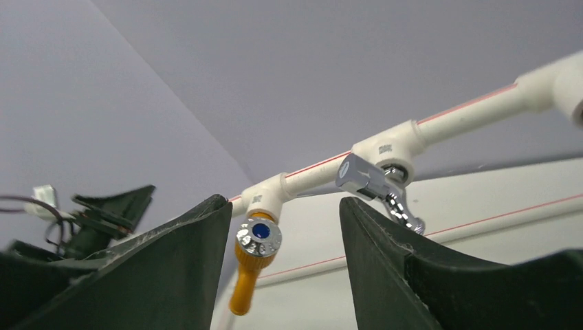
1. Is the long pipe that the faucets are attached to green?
No, the pipe is white.
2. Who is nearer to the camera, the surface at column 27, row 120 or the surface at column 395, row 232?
The surface at column 395, row 232.
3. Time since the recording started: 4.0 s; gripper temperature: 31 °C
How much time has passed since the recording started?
4.0 s have passed since the recording started.
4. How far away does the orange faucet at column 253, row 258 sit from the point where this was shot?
24.0 cm.
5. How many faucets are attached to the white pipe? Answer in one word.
Two
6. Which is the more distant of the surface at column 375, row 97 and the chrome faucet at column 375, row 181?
The surface at column 375, row 97.
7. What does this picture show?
An orange faucet and a silver faucet are fitted to a white pipe, with black gripper fingers in the foreground and a dark object with cables at the left.
